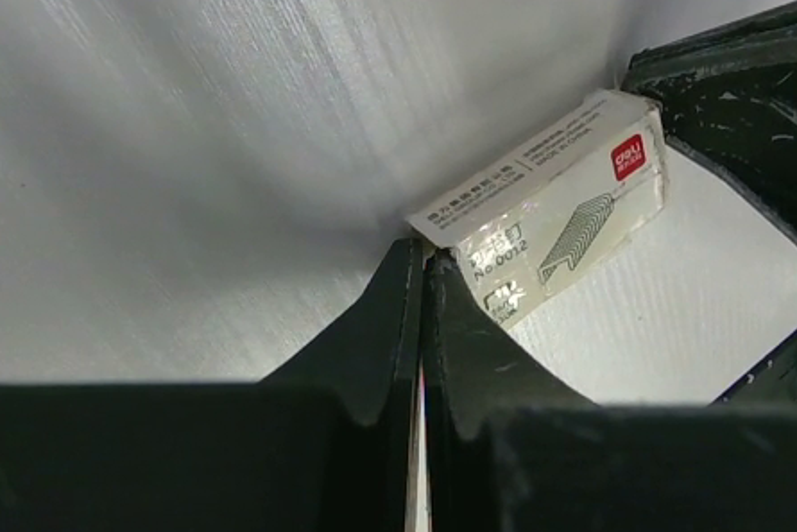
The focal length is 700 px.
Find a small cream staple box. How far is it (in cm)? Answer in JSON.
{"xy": [556, 205], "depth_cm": 14.1}
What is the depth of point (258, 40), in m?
0.12
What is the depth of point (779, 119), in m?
0.13
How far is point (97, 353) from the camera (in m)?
0.12
